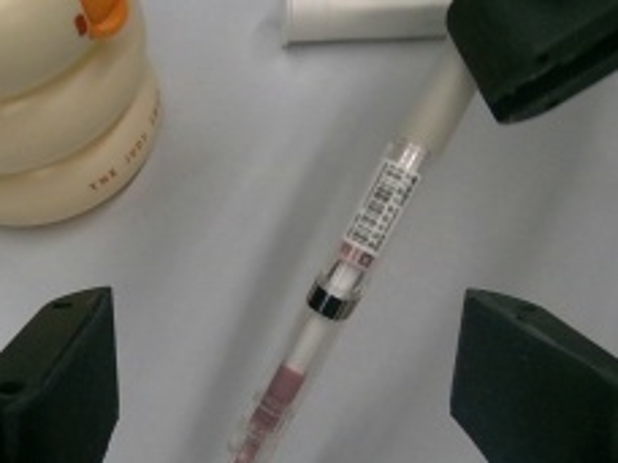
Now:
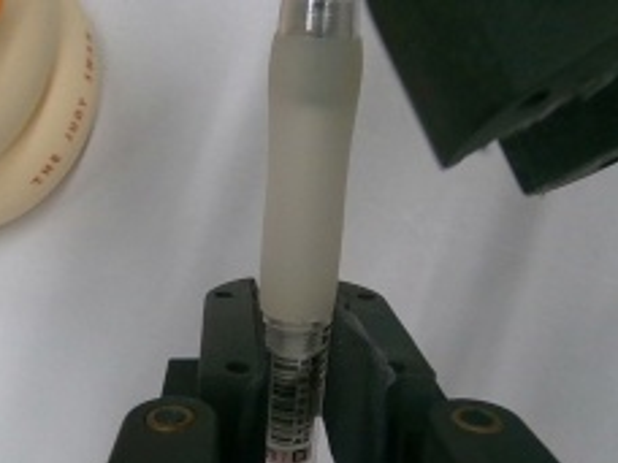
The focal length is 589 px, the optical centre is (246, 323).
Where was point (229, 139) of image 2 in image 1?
[253, 192]
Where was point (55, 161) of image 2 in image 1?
[112, 175]
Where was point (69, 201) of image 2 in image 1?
[109, 218]
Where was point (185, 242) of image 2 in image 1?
[204, 264]
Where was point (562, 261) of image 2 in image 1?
hidden
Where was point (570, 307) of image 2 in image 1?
hidden
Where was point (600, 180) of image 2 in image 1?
[550, 266]
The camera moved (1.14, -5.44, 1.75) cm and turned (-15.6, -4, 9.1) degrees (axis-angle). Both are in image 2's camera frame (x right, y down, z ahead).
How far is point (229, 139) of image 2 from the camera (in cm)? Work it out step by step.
In image 1: (253, 192)
Lens distortion: small
With the camera's turn undone = (253, 192) rotated by (15.6, 4, -9.1) degrees = (260, 5)
Disparity in y = 5 − 139 = -134 px
Pixels from centre = 5 − 323 = -318 px
Depth = (focal length × move down − pixels from centre × move ahead) / disparity = (589 × (-5.44) − (-318) × 1.75) / (-134) = (-3204.16 − (-556.5)) / (-134) = -2647.66 / (-134) = 19.8 cm
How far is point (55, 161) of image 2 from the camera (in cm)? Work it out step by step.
In image 1: (112, 175)
Lens distortion: small
With the camera's turn undone = (112, 175) rotated by (15.6, 4, -9.1) degrees = (105, 15)
Disparity in y = 15 − 161 = -146 px
Pixels from centre = 15 − 323 = -308 px
Depth = (focal length × move down − pixels from centre × move ahead) / disparity = (589 × (-5.44) − (-308) × 1.75) / (-146) = (-3204.16 − (-539)) / (-146) = -2665.16 / (-146) = 18.3 cm
